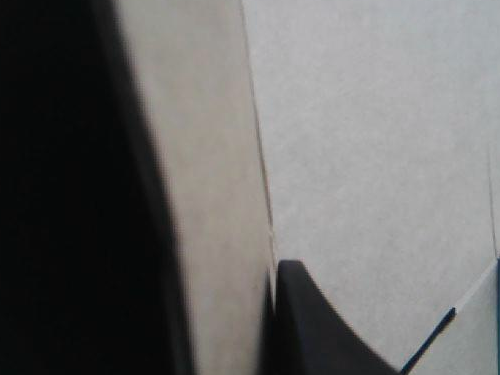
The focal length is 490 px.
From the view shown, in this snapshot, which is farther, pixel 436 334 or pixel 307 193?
pixel 436 334

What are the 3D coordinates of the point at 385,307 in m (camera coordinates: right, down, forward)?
(0.060, 0.053, 0.221)

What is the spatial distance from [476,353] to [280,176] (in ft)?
0.708

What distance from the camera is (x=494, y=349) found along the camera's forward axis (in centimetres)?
32.7

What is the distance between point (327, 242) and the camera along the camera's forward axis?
0.608 ft

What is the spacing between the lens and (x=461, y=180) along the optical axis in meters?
0.267

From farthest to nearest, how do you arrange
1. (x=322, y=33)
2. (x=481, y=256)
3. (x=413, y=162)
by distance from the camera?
(x=481, y=256)
(x=413, y=162)
(x=322, y=33)

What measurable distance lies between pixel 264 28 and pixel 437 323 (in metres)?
0.187

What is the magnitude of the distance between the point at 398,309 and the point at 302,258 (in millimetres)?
79

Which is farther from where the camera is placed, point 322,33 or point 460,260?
point 460,260

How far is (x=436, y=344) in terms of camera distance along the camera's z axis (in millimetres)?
263

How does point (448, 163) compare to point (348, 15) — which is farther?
point (448, 163)

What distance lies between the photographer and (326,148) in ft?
0.588

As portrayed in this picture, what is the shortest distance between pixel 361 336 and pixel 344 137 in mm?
84

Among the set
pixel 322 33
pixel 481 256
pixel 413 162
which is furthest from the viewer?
pixel 481 256

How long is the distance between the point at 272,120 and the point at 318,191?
3.6 cm

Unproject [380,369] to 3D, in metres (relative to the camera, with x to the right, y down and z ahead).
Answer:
(0.019, 0.027, 0.074)

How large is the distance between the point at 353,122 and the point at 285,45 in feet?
0.156

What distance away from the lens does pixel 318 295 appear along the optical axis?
0.098m

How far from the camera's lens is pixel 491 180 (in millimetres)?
297

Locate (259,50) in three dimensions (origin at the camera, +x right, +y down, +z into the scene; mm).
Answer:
(3, -42, 150)

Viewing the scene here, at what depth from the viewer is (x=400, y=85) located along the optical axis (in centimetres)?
21.2

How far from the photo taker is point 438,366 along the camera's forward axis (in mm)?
267
